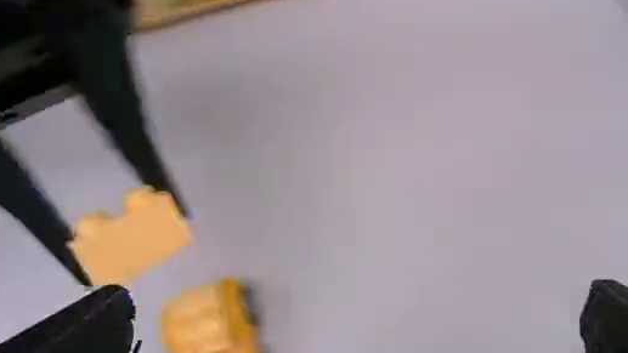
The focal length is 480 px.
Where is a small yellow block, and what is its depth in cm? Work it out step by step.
Position in the image: (117, 248)
Edges: (117, 215), (147, 268)
Size in pixels = √((147 - 117)² + (268 - 215)²) = 61 px
True size ≈ 2.0 cm
Distance = focal length · true size / size in pixels = 480 · 2.0 / 61 = 15.7 cm
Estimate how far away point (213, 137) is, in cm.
40.3
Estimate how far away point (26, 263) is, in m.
0.367
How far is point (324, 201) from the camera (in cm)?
37.5
